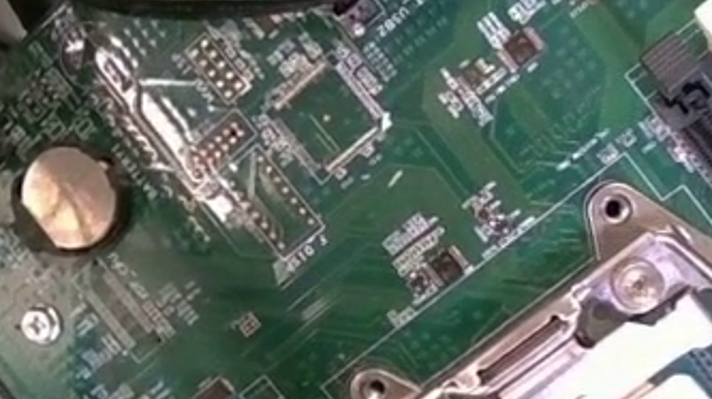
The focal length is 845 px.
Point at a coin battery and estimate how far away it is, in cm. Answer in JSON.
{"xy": [69, 197], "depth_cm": 16.2}
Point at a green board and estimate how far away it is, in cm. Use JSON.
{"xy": [430, 156], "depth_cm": 15.4}
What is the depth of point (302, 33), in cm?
15.4
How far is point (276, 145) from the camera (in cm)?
15.8
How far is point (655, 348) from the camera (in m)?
0.14
